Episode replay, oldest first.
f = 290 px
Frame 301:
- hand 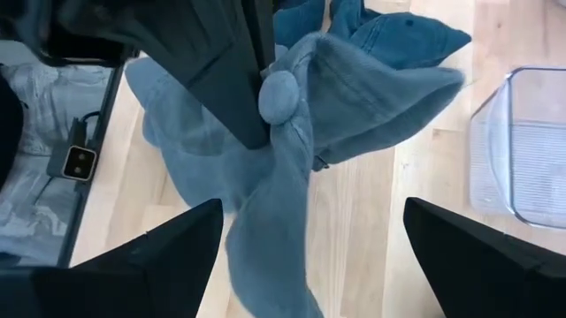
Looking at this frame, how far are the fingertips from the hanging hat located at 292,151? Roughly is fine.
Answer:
0.03 m.
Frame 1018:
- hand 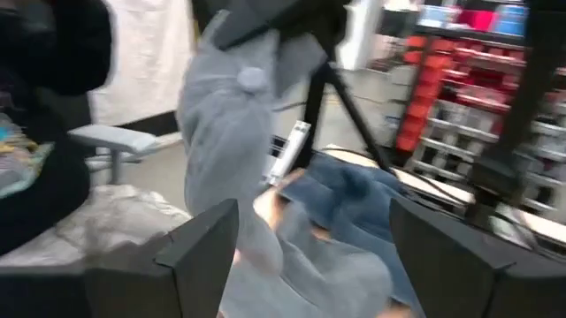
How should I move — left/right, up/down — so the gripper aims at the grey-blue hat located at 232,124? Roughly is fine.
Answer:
0.04 m to the left; 0.02 m up.
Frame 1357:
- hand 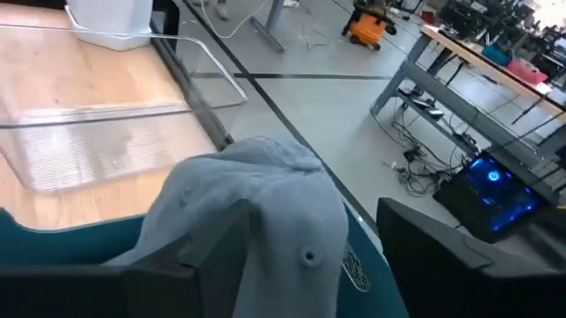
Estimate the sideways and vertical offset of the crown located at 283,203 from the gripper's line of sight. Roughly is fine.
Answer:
0.01 m to the left; 0.00 m up.
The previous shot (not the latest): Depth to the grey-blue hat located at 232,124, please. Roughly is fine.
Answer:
0.15 m.
